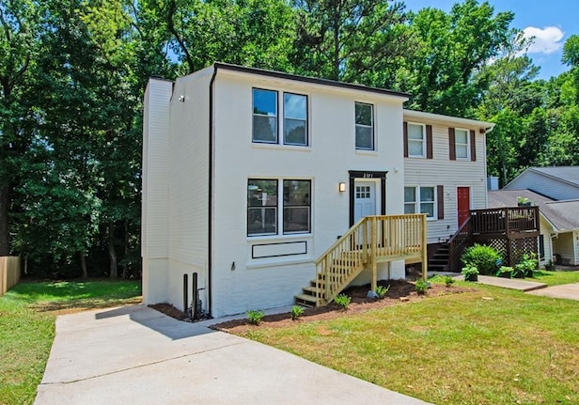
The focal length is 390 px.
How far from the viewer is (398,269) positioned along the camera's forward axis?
1239 centimetres

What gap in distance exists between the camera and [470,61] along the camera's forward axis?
29.2 meters

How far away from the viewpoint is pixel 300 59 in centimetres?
2531

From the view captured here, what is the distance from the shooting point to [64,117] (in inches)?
773

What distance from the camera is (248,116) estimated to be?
10.2 metres

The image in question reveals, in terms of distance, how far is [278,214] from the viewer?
34.5 feet

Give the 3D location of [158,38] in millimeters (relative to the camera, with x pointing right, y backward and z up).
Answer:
(-7398, -21683, 9275)

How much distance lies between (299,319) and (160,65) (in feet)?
57.1

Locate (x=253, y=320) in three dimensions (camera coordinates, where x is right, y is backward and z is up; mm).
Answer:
(-765, -8164, -2496)

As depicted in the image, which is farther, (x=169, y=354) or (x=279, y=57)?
(x=279, y=57)

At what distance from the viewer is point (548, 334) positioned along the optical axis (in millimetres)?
6581

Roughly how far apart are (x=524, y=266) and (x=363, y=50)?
15.7 meters

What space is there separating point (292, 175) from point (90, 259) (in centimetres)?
1831

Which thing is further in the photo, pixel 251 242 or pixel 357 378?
pixel 251 242

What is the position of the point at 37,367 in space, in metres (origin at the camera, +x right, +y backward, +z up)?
(-3.77, -5.76, -2.47)

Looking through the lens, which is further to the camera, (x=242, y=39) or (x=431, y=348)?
(x=242, y=39)

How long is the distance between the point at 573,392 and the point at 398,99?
995 centimetres

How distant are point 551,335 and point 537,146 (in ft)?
116

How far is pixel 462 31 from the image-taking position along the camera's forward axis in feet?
95.2

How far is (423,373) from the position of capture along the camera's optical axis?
16.4 feet

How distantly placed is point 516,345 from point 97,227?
1962cm

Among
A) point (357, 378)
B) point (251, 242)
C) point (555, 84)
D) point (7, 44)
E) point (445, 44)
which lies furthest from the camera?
point (555, 84)

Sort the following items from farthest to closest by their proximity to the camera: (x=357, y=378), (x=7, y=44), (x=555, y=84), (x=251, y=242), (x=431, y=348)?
1. (x=555, y=84)
2. (x=7, y=44)
3. (x=251, y=242)
4. (x=431, y=348)
5. (x=357, y=378)
